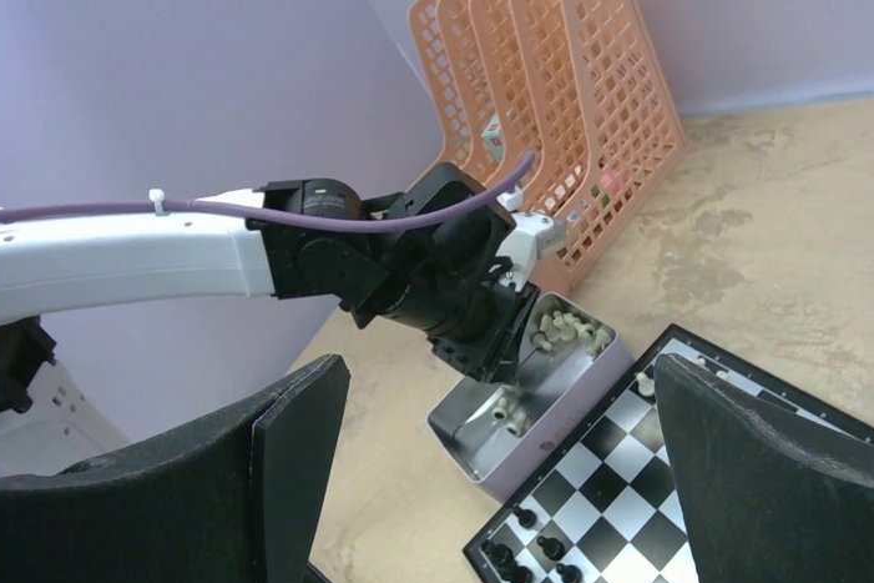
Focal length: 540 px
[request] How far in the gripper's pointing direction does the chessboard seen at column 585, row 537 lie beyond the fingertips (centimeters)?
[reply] 4.4 cm.
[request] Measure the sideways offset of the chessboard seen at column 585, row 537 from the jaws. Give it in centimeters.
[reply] 6.5 cm right.
